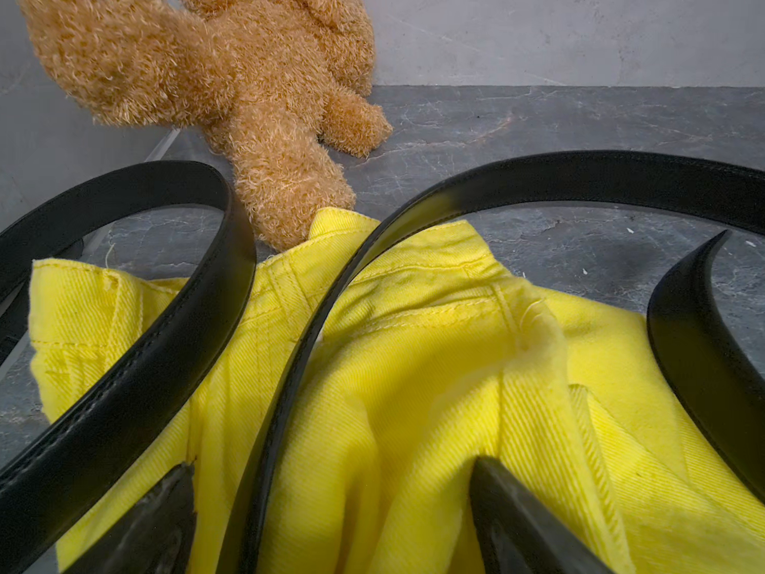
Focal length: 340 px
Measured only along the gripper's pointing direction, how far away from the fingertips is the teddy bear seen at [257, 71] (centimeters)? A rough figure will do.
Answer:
23
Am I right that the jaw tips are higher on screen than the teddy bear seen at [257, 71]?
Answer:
no
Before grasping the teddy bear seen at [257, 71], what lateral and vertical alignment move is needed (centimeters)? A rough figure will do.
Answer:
left by 5 and up by 11
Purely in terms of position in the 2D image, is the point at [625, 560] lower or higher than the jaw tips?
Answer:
lower
